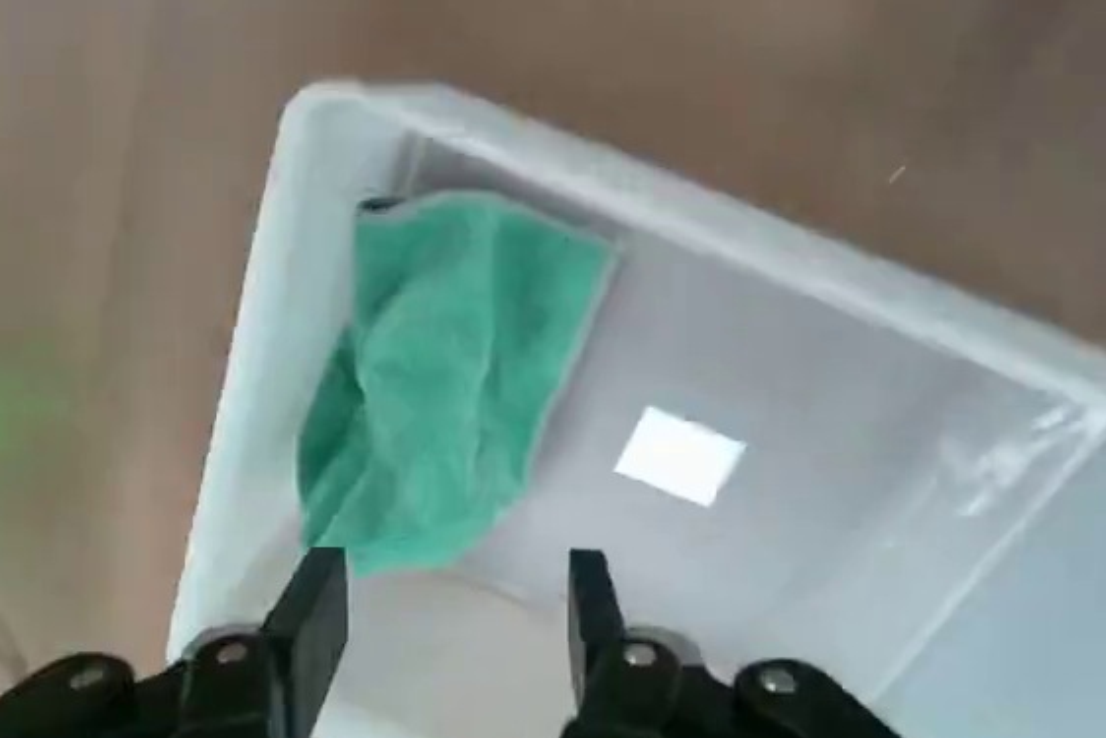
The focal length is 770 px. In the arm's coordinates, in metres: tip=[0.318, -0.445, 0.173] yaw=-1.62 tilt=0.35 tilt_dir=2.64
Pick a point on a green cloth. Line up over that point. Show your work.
Green cloth: at (481, 292)
Spot straight below the gripper: (549, 292)
Gap right in the image ~ -0.024 m
Gap up in the image ~ 0.005 m
Image right, in the arm's axes = (cos(yaw), sin(yaw)) = (cos(-1.62), sin(-1.62)) = (-0.049, -0.999)
Image up, in the arm's axes = (-sin(yaw), cos(yaw)) = (0.999, -0.049)
Move = gap right * image right + gap up * image up = -0.024 * (-0.049, -0.999) + 0.005 * (0.999, -0.049) = (0.006, 0.024) m
Target = tip + move = (0.318, -0.445) + (0.006, 0.024) = (0.324, -0.421) m
Length of the move = sqrt(0.006**2 + 0.024**2) = 0.025 m
Lined up already (within 0.02 m)? 0.025 >= 0.02, so no
